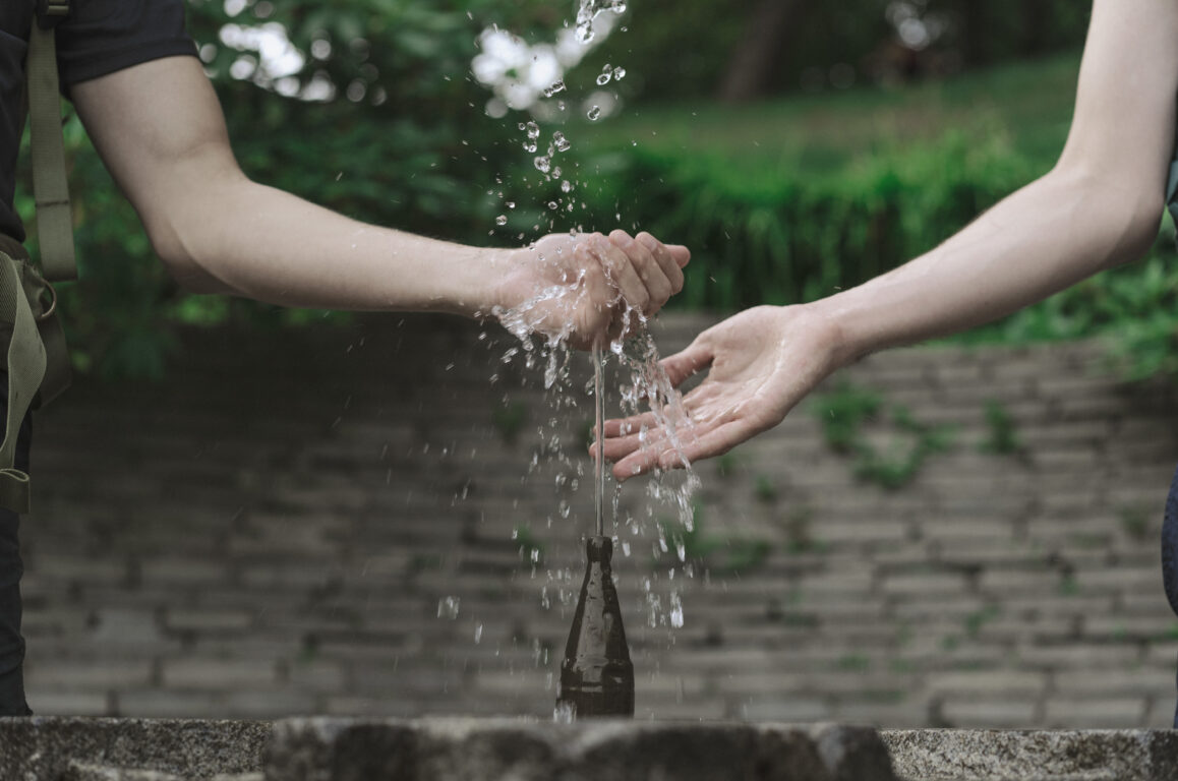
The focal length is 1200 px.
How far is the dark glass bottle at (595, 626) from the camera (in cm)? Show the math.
Opposite edges: (596, 535), (595, 717)
Actual size ≈ 20.3 cm
Size in the image = √((596 − 595)² + (717 − 535)²) = 182 px
Depth = focal length × actual size ÷ size in the image = 1200 × 20.3 ÷ 182 = 133.8 cm
